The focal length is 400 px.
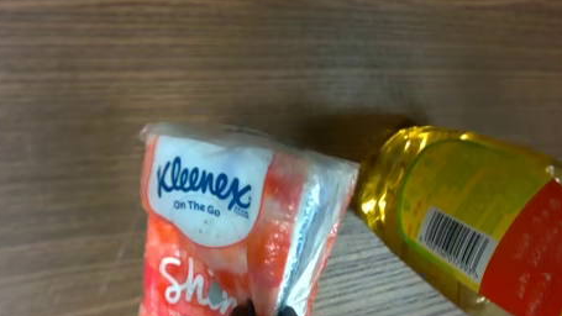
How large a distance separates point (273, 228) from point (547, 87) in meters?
0.208

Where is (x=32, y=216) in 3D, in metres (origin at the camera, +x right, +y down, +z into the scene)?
(-0.093, 0.022, 0.145)

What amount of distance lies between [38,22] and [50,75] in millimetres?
17

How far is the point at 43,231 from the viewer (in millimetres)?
148

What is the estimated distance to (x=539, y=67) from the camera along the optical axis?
0.219m

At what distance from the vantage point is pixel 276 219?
0.089 m

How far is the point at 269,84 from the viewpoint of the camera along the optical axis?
0.165 m

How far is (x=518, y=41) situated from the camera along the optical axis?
0.208 metres

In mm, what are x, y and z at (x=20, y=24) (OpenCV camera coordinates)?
(-84, -43, 127)

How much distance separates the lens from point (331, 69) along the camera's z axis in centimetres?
17.4

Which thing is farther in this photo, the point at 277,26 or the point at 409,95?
the point at 409,95

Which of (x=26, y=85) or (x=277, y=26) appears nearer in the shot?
(x=26, y=85)

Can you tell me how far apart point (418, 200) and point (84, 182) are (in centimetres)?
12.8

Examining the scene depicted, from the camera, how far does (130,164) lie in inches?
6.03

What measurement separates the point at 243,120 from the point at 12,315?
0.122 metres

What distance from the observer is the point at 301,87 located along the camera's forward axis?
0.561 ft

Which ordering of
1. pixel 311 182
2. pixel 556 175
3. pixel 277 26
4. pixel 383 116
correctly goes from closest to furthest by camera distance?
pixel 311 182 < pixel 556 175 < pixel 277 26 < pixel 383 116

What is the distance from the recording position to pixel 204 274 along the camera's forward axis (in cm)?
10.2

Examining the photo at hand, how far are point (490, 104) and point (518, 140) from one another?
1.32 inches

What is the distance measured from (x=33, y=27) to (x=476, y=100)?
19.7 cm

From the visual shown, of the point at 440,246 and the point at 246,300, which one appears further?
the point at 440,246

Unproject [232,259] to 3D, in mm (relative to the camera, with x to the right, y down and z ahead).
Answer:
(-12, 25, 95)

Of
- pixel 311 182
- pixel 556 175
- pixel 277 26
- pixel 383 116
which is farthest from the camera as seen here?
pixel 383 116
